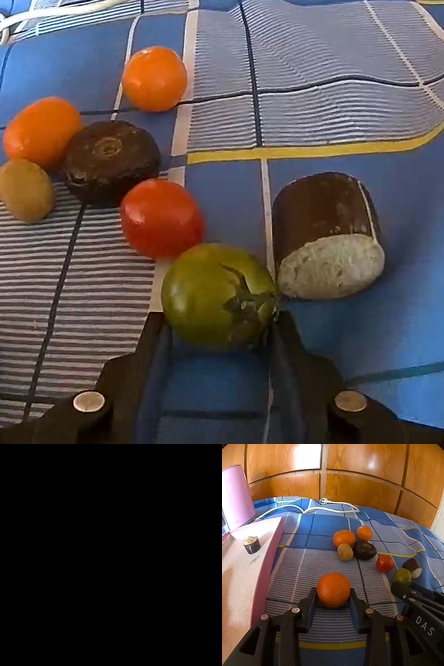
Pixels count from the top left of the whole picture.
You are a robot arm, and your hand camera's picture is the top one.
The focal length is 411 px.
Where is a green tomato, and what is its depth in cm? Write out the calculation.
Location: (218, 296)
Opposite edges: (162, 287), (277, 307)
Apparent span = sqrt((277 - 162)^2 + (307 - 287)^2) = 117 px
Actual span ≈ 3.4 cm
Depth = focal length * actual span / apparent span = 411 * 3.4 / 117 = 11.9 cm
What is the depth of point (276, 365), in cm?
10.3
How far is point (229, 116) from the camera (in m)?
0.203
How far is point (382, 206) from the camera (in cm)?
15.3
